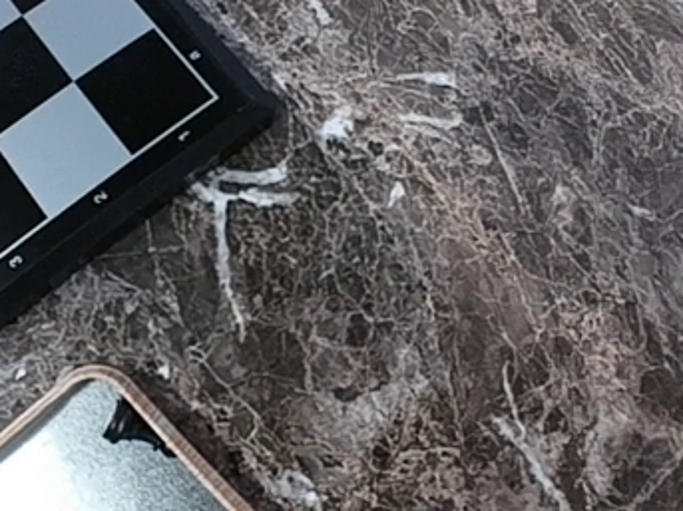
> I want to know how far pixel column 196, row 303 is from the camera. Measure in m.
Roughly 0.209 m.
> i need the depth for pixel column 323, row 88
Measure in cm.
I'd say 23.3 cm.
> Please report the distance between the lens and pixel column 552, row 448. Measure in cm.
22.7 cm, roughly.
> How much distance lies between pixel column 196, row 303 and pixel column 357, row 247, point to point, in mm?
approx 55 mm
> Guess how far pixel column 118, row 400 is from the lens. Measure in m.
Around 0.196 m.
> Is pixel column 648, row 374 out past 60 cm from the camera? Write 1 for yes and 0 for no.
0
